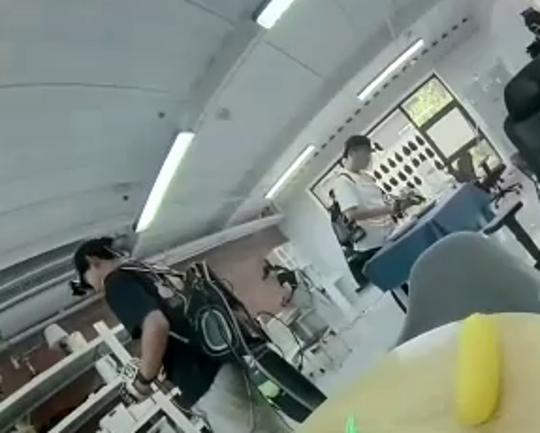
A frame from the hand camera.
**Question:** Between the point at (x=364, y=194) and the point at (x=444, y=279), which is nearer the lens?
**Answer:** the point at (x=444, y=279)

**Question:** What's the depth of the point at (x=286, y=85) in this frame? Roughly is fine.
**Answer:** 12 feet

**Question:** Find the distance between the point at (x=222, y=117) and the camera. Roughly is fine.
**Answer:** 11 feet

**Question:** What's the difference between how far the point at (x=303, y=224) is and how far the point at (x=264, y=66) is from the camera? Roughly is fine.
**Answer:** 10 feet

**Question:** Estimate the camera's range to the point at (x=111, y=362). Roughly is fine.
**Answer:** 8 feet

